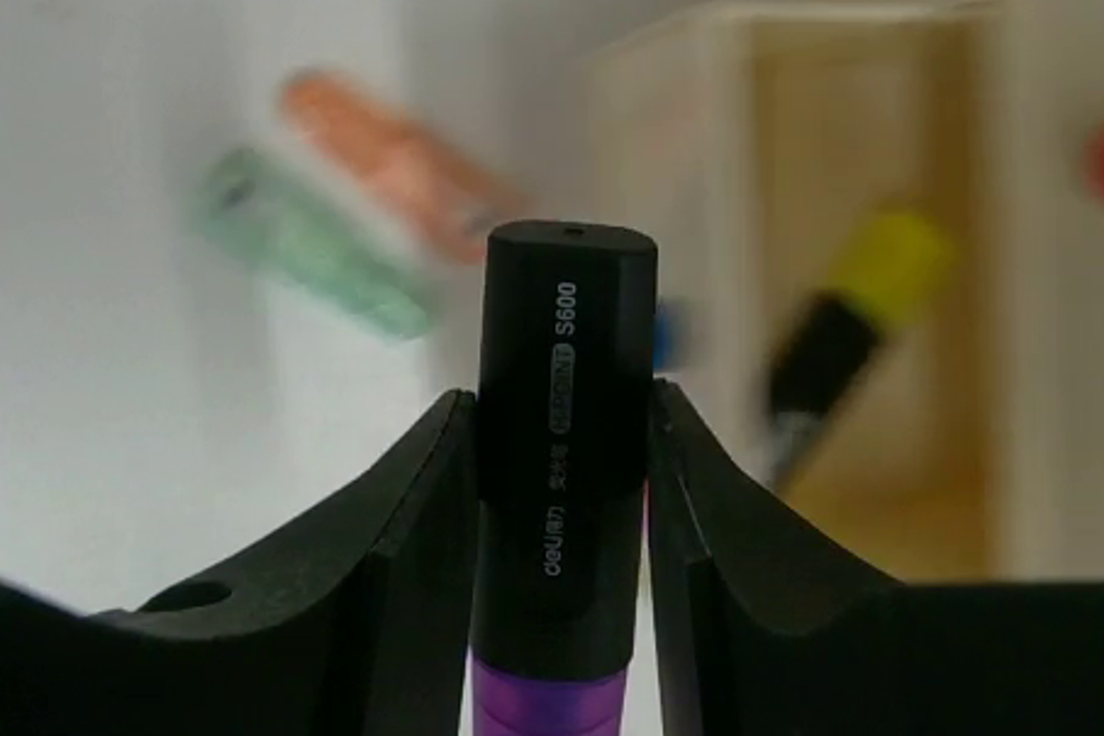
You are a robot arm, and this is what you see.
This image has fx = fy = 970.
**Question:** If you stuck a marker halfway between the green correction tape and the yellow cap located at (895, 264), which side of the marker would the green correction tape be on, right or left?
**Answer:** Left

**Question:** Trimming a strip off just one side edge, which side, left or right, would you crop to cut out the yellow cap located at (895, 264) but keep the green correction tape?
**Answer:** Right

